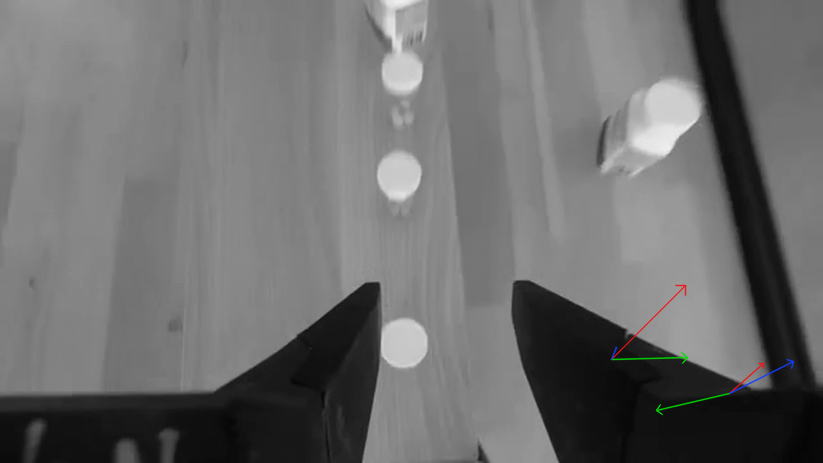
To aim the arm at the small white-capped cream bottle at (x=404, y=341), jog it 1.3 centimeters left and 8.4 centimeters down.
